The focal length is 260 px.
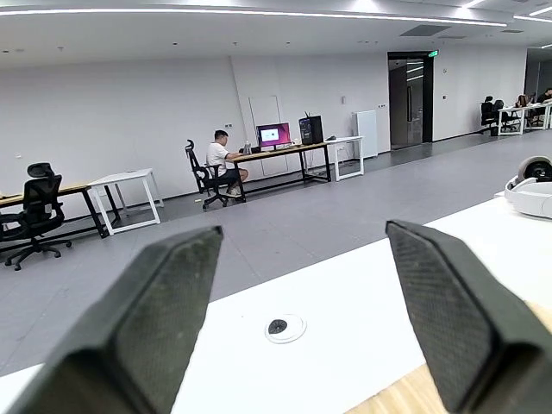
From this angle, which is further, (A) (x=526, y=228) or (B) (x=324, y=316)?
(A) (x=526, y=228)

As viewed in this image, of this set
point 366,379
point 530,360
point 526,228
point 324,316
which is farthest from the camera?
point 526,228

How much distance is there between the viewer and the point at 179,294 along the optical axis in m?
0.070

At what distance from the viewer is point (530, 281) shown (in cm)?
41.8

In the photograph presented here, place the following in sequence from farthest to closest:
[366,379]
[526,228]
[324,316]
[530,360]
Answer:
[526,228]
[324,316]
[366,379]
[530,360]

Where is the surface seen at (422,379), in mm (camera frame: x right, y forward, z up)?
(141, 276, -168)

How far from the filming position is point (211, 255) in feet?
0.292

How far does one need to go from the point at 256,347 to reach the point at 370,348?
153 mm

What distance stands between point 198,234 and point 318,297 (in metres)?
0.402

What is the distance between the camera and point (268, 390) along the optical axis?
30.0cm

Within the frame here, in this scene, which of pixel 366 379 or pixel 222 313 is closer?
pixel 366 379

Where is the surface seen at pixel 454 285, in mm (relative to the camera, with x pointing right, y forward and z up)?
(38, 60, -15)

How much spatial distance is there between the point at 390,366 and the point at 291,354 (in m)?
0.122

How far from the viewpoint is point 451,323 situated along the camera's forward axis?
0.062 meters

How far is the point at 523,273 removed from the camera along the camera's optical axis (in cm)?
43.9

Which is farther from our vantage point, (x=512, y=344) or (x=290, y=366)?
(x=290, y=366)

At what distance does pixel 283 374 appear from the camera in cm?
31.7

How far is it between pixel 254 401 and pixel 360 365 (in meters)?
0.132

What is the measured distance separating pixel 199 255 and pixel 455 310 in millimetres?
70

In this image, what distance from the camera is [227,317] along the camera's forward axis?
0.431 meters

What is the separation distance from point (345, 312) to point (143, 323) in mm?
393

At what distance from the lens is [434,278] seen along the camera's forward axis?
68 mm

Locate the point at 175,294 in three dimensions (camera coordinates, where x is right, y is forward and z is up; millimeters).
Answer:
(-29, 68, -19)
